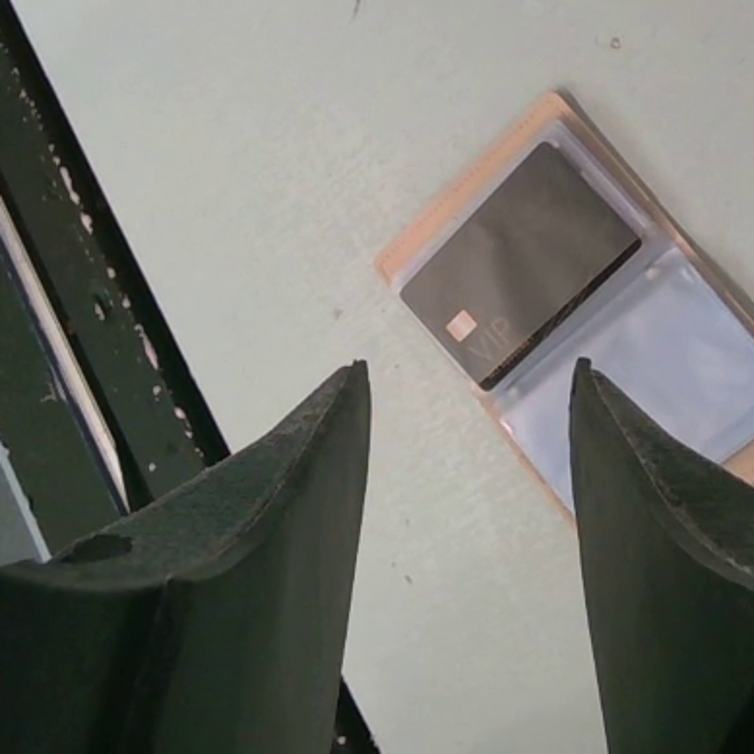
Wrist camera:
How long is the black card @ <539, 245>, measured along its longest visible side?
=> It's about 84 mm long.
